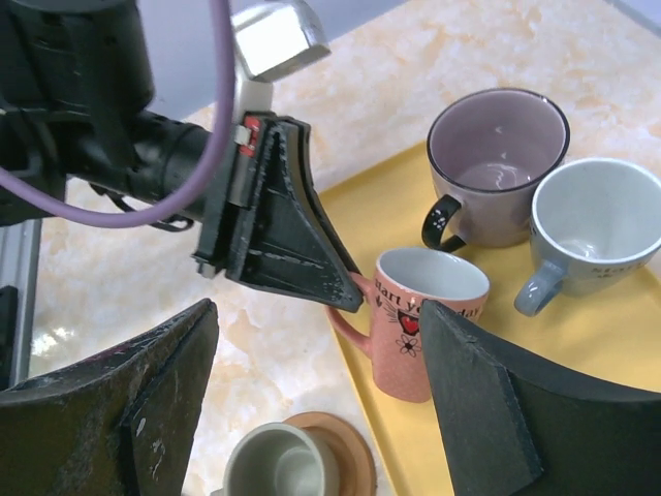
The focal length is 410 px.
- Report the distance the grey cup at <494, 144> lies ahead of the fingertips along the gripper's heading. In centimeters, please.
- 18.8 cm
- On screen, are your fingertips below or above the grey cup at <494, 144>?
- below
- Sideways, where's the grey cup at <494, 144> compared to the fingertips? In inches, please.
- right: 5.2 in
